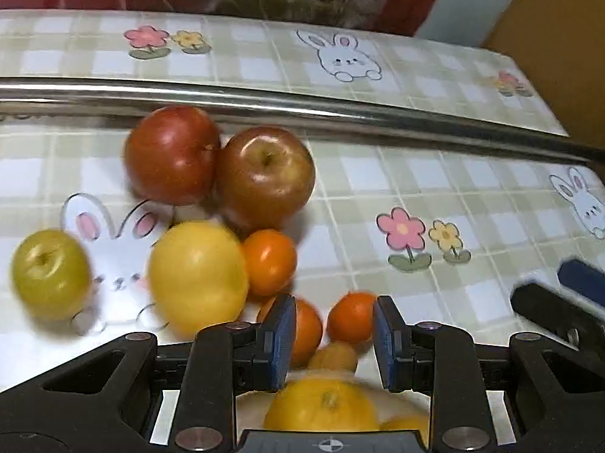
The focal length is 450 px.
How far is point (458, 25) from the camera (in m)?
1.05
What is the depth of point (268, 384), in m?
0.10
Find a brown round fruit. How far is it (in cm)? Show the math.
Position in the image: (173, 148)
Edges: (161, 202), (179, 106)
Size in pixels = √((179 − 161)² + (202 − 106)²) = 98 px
Physical size ≈ 5.6 cm
Distance = focal length × physical size ÷ size in pixels = 450 × 5.6 ÷ 98 = 25.7 cm
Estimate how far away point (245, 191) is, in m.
0.25
